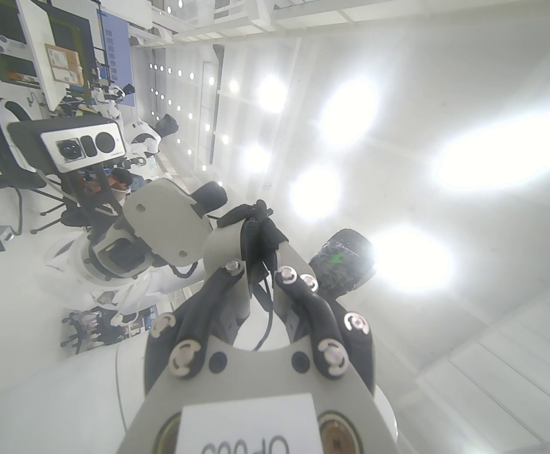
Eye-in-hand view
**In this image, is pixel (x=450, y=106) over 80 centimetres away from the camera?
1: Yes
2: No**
1: Yes

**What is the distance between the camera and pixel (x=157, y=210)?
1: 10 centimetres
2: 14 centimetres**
2: 14 centimetres

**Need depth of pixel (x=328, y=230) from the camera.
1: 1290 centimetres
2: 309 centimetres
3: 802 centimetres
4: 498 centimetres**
2: 309 centimetres

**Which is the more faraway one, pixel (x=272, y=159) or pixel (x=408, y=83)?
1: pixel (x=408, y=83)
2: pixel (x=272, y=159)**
2: pixel (x=272, y=159)

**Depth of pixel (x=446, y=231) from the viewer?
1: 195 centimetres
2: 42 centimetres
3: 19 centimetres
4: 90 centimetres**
1: 195 centimetres

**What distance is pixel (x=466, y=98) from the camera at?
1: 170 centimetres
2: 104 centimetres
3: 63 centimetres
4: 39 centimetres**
1: 170 centimetres

